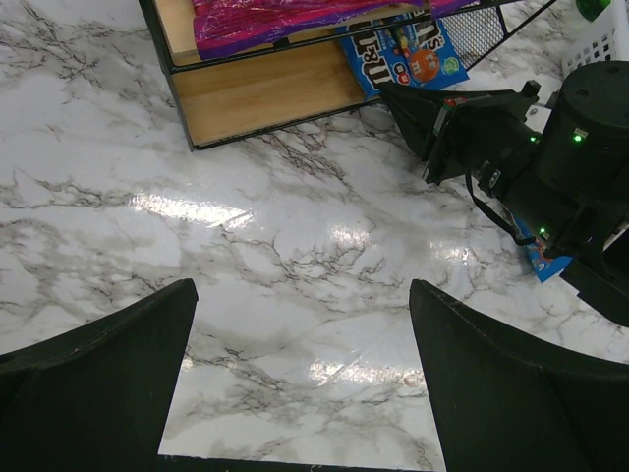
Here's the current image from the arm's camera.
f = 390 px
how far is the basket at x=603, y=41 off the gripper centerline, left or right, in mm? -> Right 300 mm.
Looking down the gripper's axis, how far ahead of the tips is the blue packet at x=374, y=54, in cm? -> Around 29.8 cm.
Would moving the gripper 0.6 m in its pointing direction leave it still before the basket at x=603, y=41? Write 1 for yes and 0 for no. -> 0
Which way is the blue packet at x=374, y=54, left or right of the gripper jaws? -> Right.
